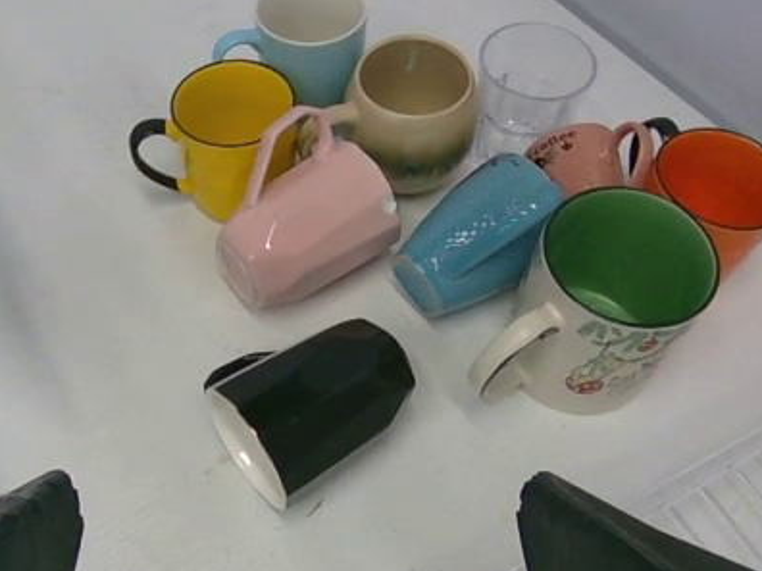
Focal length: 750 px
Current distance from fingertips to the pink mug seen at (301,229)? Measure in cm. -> The gap is 36.0 centimeters.
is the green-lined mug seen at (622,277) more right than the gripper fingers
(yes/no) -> Yes.
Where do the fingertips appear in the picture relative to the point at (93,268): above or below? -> The fingertips appear below the point at (93,268) in the picture.
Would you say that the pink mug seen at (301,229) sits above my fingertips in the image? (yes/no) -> Yes.
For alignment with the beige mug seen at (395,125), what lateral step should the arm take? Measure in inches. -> 2.4 inches right or so.
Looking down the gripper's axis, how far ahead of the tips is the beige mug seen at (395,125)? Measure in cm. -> The beige mug seen at (395,125) is 39.0 centimeters ahead.
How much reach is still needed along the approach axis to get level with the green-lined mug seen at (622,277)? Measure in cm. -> Close to 29.0 centimeters.
